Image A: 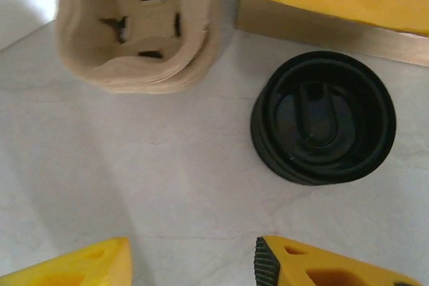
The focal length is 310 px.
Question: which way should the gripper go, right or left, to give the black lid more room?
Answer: left

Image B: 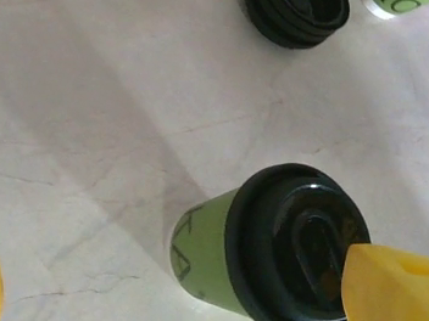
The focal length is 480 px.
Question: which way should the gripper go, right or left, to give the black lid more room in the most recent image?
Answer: left

